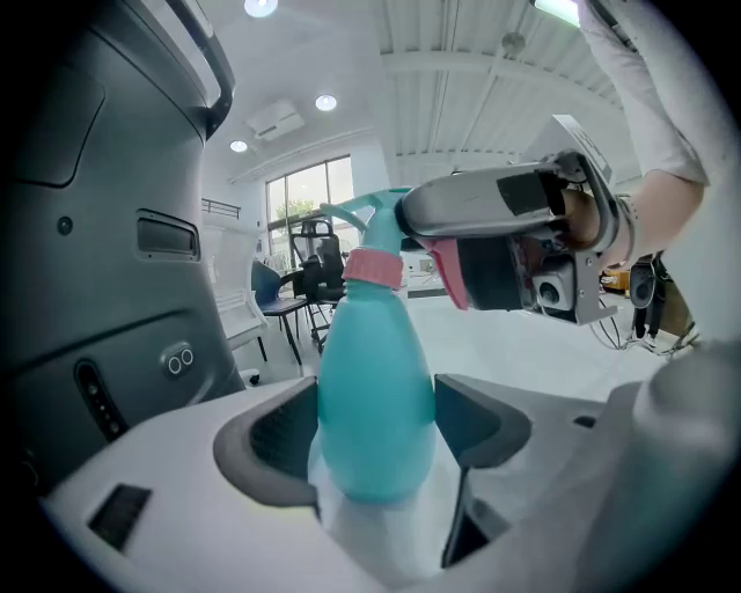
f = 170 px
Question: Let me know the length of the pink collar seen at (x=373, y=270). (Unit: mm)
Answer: The maximum extent of the pink collar seen at (x=373, y=270) is roughly 32 mm.

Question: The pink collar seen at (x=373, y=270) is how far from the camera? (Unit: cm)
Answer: Along the camera's viewing axis, the pink collar seen at (x=373, y=270) is 9.4 cm out.

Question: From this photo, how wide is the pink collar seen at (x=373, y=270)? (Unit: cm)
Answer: The pink collar seen at (x=373, y=270) is approximately 1.8 cm in width.

